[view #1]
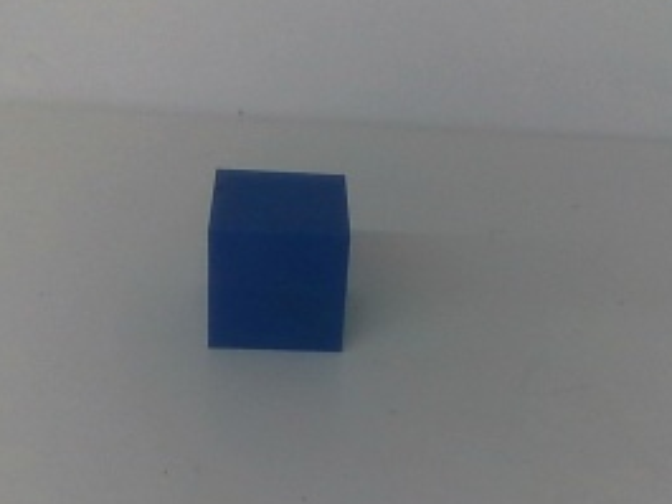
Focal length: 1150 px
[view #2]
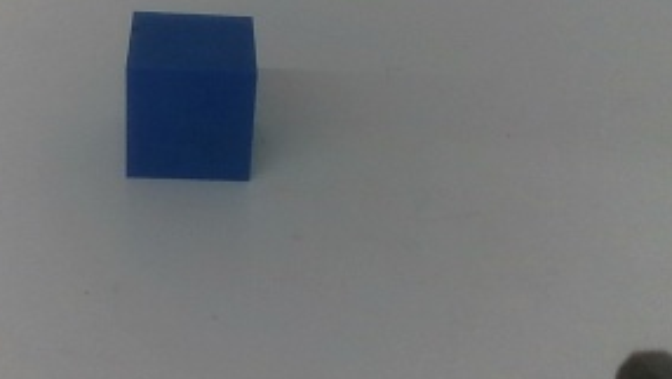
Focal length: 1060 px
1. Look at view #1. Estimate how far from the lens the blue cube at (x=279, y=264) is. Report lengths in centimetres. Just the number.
41.3
